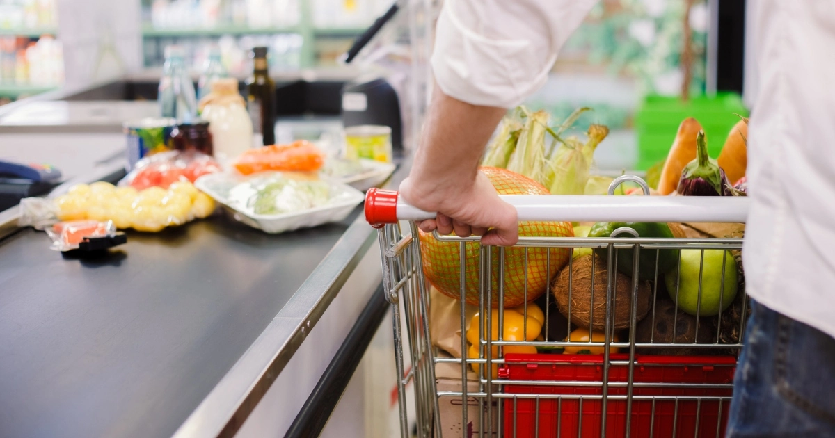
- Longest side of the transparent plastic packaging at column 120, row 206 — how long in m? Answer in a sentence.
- My estimate is 0.26 meters.
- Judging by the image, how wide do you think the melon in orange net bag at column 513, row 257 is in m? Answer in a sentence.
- That'd be about 0.16 meters.
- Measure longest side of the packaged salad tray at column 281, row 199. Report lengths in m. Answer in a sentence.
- It's about 0.23 meters long.
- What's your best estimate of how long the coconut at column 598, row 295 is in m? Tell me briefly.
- 0.11 meters or so.
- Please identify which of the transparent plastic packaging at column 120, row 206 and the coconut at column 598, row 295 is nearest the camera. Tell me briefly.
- The coconut, it seems.
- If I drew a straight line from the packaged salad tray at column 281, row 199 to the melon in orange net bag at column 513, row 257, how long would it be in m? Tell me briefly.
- Close to 0.41 meters.
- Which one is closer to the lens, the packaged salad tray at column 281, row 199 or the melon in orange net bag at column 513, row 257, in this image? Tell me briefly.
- the melon in orange net bag
